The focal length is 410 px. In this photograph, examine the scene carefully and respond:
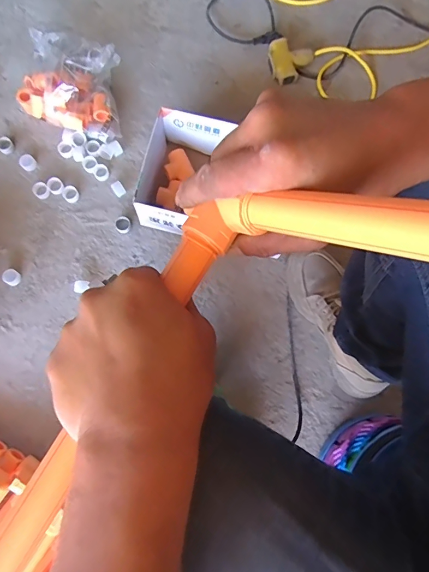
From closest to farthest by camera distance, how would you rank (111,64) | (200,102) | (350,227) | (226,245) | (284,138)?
(350,227)
(284,138)
(226,245)
(111,64)
(200,102)

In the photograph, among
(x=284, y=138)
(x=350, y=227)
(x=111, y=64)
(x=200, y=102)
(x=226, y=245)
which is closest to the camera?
(x=350, y=227)

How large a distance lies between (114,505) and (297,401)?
59.4 cm

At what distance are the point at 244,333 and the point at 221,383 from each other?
100 mm

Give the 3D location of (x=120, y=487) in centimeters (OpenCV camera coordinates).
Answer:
(-4.3, 9.2, 18.7)

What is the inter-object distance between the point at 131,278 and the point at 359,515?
0.249m

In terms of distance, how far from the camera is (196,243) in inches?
10.41

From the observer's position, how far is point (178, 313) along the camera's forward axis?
239 millimetres

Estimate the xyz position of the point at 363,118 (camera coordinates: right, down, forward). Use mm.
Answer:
(84, -94, 231)

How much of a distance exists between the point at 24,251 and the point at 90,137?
255 millimetres

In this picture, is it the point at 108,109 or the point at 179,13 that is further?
the point at 179,13

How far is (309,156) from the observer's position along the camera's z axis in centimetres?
22.1

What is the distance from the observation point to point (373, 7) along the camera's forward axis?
2.919 ft

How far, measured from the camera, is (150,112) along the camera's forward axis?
833mm

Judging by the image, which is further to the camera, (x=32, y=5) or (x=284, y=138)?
(x=32, y=5)

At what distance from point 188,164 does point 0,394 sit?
0.543 metres

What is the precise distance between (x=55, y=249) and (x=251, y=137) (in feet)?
2.090

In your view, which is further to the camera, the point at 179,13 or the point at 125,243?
the point at 179,13

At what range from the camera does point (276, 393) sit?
0.741m

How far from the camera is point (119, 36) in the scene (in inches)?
34.23

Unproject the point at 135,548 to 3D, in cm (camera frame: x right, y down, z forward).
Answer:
(-3.3, 11.0, 17.2)

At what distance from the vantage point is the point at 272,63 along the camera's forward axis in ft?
2.751

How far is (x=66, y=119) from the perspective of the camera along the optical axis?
77.3 cm
